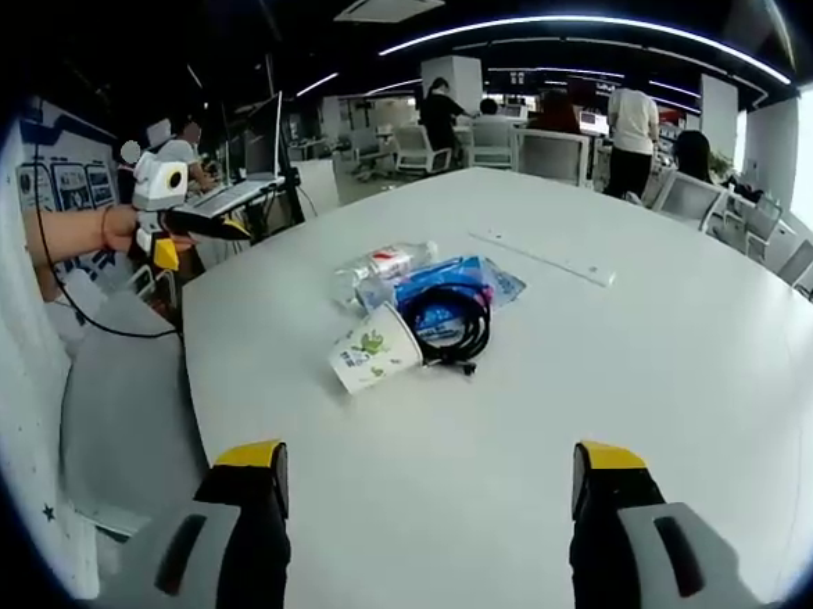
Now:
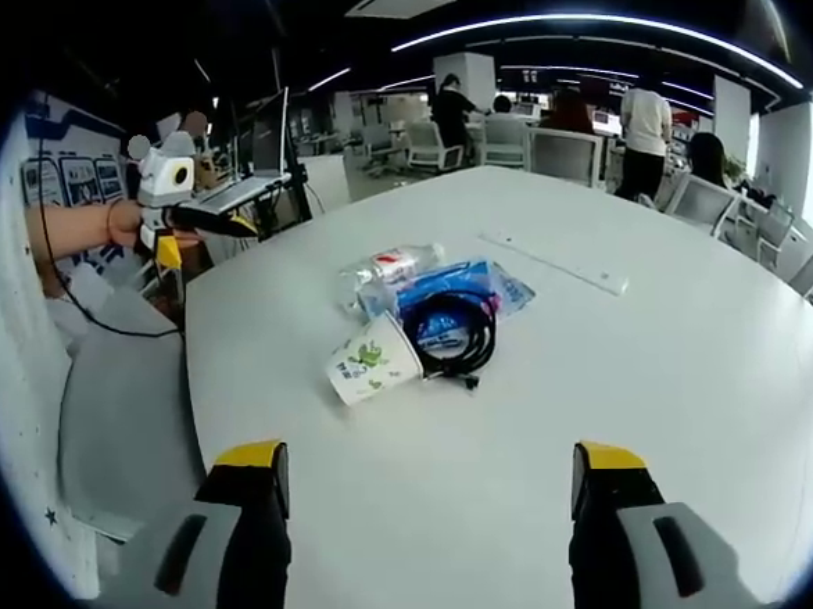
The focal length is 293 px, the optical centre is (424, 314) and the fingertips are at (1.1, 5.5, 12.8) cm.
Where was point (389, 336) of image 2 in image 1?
[390, 325]
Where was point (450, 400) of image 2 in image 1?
[448, 387]
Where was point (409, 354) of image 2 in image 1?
[410, 342]
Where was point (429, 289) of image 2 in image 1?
[424, 283]
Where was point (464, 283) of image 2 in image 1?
[458, 277]
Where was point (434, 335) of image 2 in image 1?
[431, 326]
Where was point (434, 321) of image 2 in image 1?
[431, 313]
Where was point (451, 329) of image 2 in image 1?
[447, 320]
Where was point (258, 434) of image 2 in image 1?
[257, 432]
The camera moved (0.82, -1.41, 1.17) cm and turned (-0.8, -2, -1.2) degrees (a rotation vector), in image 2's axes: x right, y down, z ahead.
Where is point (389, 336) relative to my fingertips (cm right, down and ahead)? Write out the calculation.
In image 1: (390, 325)
Lens distortion: small
Corrected for the turn = (390, 325) rotated by (0.8, 2, 1.2) degrees = (400, 320)
Shift in y = 320 - 336 = -16 px
Pixels from centre = 320 - 314 = 6 px
Depth = (focal length · move down - pixels from centre · move ahead) / shift = (293 · (-1.41) - 6 · 1.17) / (-16) = (-413.13 - 7.02) / (-16) = -420.15 / (-16) = 26.3 cm
Right of the camera = (x - centre x) · depth / focal length = (389 - 424) · 26.3 / 293 = -3.1 cm
Down from the camera = (y - centre y) · depth / focal length = (336 - 314) · 26.3 / 293 = 2.0 cm
From the fingertips = (right, down, depth) - fingertips = (-3.1, 2.0, 26.3) - (1.1, 5.5, 12.8) = (-4.2, -3.5, 13.5) cm
Between the fingers? no
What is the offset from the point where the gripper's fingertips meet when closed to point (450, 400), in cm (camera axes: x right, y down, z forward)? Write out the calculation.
In image 1: (448, 387)
Lens distortion: too large to triangulate
Depth ≈ 28.3 cm
Right of the camera ≈ 2.6 cm
Down from the camera ≈ 8.5 cm
From the fingertips = (right, down, depth) - fingertips = (2.6, 8.5, 28.3) - (1.1, 5.5, 12.8) = (1.5, 3.0, 15.5) cm
Between the fingers? no
